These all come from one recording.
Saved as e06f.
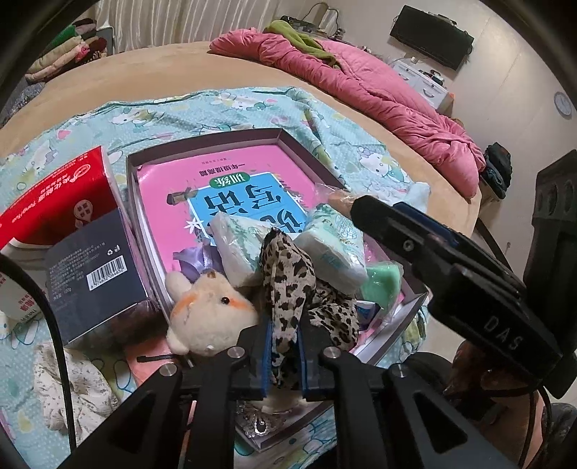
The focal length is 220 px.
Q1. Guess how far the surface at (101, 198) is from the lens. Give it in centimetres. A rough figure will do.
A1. Around 11 centimetres.

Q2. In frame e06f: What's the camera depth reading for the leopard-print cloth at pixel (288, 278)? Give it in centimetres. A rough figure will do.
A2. Around 10 centimetres.

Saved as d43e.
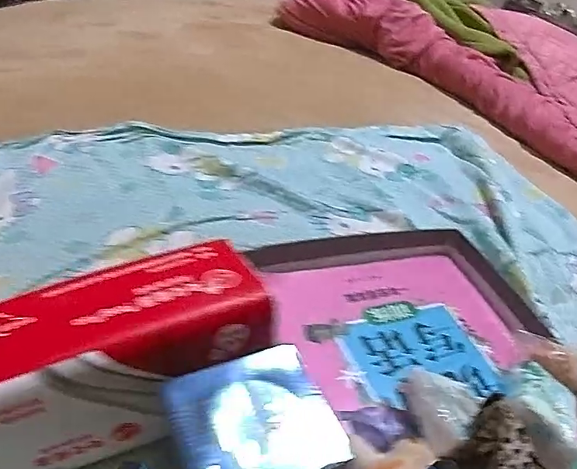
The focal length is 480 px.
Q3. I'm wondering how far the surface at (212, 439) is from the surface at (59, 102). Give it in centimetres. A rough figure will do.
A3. Around 60 centimetres.

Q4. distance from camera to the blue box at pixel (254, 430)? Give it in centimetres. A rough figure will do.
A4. Around 20 centimetres.

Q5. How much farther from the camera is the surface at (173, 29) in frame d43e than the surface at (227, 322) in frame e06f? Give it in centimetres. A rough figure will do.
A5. 92 centimetres.

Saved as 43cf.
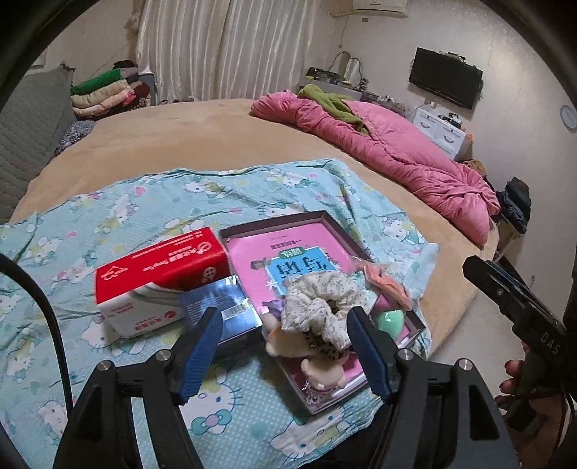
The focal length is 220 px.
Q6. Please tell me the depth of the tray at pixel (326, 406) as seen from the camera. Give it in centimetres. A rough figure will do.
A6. Around 20 centimetres.

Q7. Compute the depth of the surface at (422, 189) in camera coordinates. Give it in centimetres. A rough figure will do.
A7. Around 65 centimetres.

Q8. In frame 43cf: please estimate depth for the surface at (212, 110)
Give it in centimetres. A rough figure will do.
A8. Around 106 centimetres.

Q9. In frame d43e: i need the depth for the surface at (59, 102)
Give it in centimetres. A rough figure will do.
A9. Around 63 centimetres.

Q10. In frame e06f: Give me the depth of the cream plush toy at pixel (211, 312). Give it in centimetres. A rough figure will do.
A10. Around 11 centimetres.

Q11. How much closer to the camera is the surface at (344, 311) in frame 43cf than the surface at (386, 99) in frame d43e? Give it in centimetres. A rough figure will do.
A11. 58 centimetres.

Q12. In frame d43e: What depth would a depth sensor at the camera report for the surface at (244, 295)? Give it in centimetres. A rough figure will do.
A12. Around 25 centimetres.

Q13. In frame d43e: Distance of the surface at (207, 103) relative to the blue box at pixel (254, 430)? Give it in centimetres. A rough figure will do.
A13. Around 56 centimetres.

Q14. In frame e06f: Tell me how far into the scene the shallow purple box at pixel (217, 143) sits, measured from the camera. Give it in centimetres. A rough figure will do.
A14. Around 26 centimetres.

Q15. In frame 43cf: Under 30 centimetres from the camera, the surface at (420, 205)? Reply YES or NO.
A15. NO.

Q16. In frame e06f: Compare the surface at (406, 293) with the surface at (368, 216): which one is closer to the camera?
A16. The surface at (368, 216).

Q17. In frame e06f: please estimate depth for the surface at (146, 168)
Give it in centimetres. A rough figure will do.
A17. Around 21 centimetres.

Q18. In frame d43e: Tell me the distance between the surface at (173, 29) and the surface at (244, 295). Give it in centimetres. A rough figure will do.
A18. Around 98 centimetres.

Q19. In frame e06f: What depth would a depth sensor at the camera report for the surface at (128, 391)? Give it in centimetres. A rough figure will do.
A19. Around 11 centimetres.

